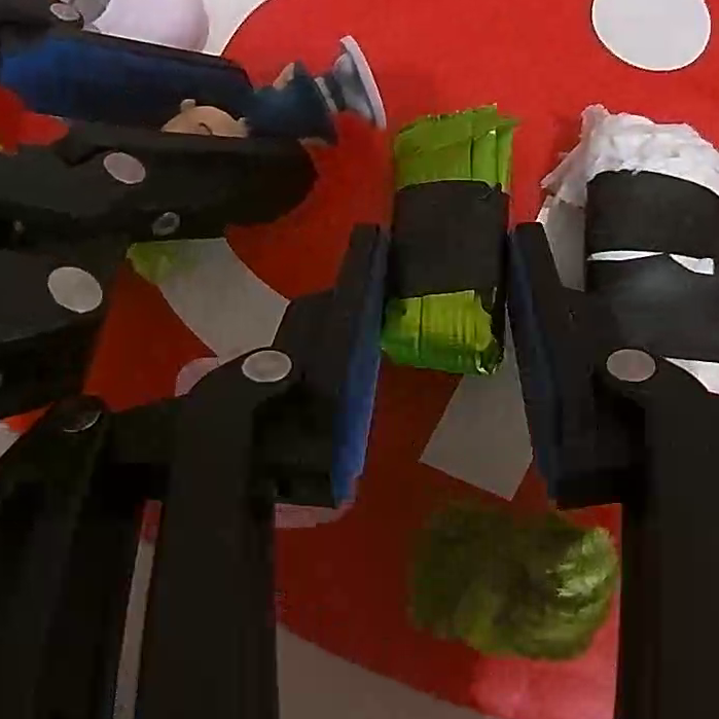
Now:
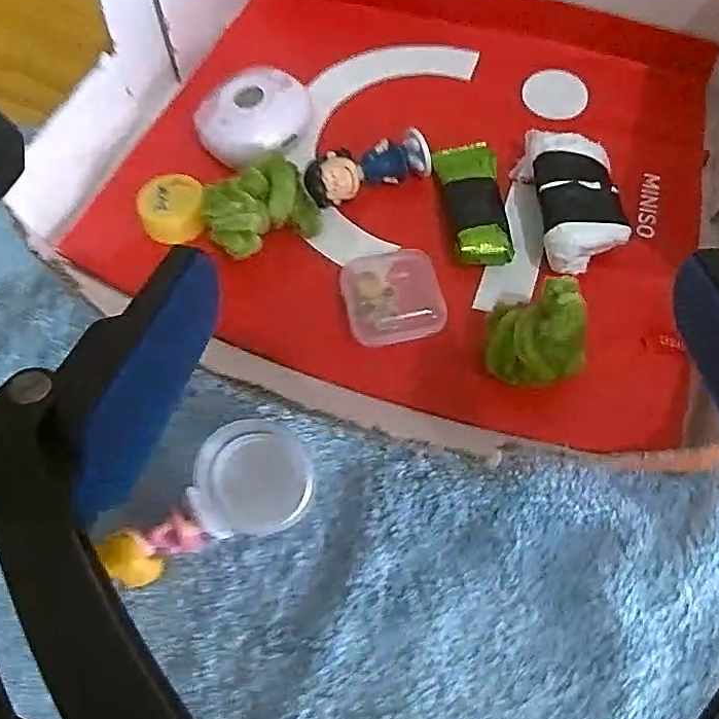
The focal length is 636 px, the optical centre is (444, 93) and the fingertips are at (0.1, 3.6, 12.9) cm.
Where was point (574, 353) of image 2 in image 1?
[573, 651]
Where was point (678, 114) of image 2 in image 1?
out of view
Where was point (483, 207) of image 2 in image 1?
[471, 248]
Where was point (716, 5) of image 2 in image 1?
out of view
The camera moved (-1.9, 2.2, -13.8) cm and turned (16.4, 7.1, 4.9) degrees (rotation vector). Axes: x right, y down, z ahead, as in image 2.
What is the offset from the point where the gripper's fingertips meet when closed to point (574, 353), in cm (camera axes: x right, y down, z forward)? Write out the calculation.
Match in image 1: (573, 651)
Lens distortion: too large to triangulate
Estimated depth: about 19.1 cm
Right of the camera: about 4.2 cm
Down from the camera: about 8.4 cm
From the fingertips = (right, down, depth) - fingertips = (4.2, 8.4, 19.1) - (0.1, 3.6, 12.9) = (4.1, 4.8, 6.2) cm
Would the fingertips close on that exact spot? no
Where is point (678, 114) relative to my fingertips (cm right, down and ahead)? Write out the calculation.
Match in image 1: out of view, so can't triangulate
Estimated depth: about 29.1 cm
Right of the camera: about 11.2 cm
Down from the camera: about 1.0 cm
From the fingertips = (right, down, depth) - fingertips = (11.2, 1.0, 29.1) - (0.1, 3.6, 12.9) = (11.1, -2.6, 16.2) cm
Would the fingertips close on that exact spot? no
